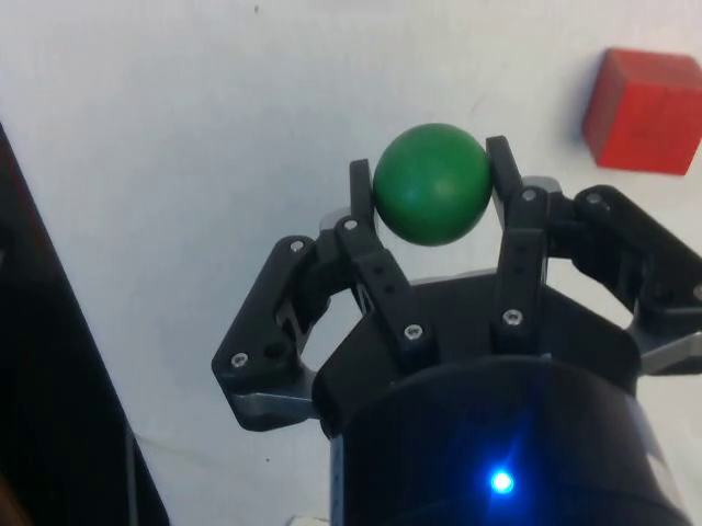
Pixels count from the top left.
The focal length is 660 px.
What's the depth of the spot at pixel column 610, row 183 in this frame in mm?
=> The depth of the spot at pixel column 610, row 183 is 426 millimeters.
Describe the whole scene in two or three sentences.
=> A black robotic gripper with two fingers holds a green ball above a white surface. A red block sits off to the upper right, and a dark area runs along the left edge. A bright blue light glows on the gripper's body.
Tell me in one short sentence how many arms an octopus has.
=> An octopus has eight arms.
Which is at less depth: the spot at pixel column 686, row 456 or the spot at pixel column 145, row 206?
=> Between the spot at pixel column 686, row 456 and the spot at pixel column 145, row 206, the lens is nearest to the spot at pixel column 145, row 206.
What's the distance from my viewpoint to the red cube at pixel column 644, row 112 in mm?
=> The red cube at pixel column 644, row 112 lies at roughly 345 millimeters from the camera.
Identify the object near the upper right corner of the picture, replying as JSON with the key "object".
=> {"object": "red cube"}
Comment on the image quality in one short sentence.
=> The image is fairly well lit but slightly soft and grainy.
